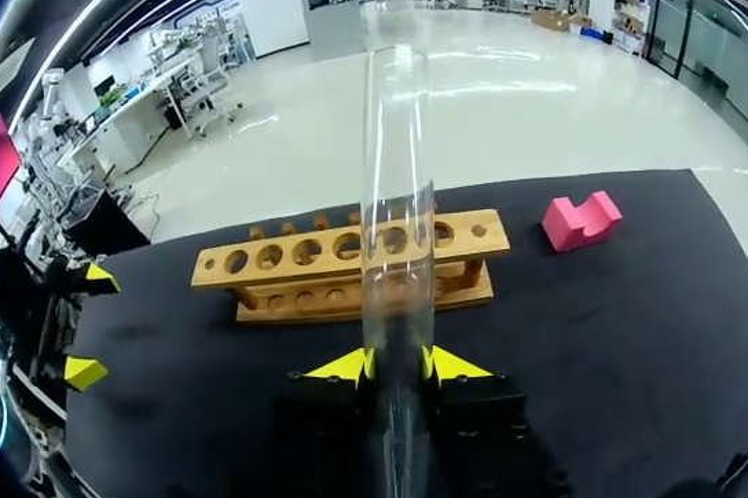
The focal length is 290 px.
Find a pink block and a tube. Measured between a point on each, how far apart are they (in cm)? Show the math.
Pink block: pixel (572, 226), depth: about 24.4 cm
Tube: pixel (399, 189), depth: about 9.4 cm
Gap across the image: about 15.9 cm
Depth gap = 24.4 - 9.4 = 15.0 cm
Total distance = sqrt(gap across the image^2 + depth gap^2) = sqrt(15.9^2 + 15.0^2) = 21.9 cm
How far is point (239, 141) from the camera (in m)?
2.01
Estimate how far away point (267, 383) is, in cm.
21.3
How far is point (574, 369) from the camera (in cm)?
20.2
